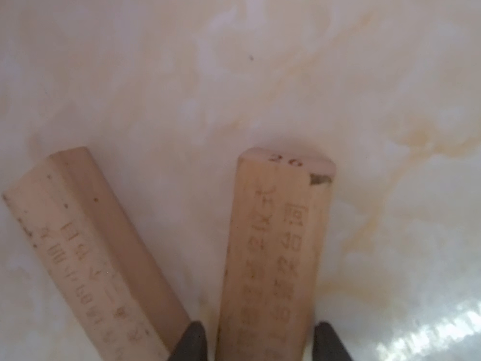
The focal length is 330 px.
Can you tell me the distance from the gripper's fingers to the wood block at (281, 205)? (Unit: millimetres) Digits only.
42
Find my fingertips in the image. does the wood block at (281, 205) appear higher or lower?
higher
